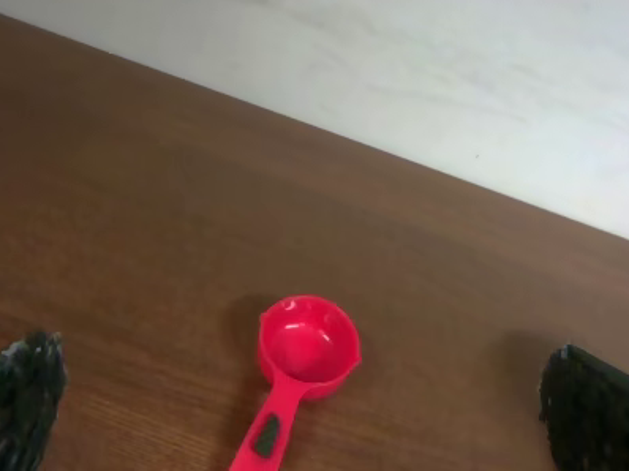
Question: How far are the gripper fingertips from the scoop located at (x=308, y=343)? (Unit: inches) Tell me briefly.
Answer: Close to 8.9 inches.

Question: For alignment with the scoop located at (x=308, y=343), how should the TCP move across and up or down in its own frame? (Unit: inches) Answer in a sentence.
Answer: Move 0.1 inches left and 5.9 inches down.

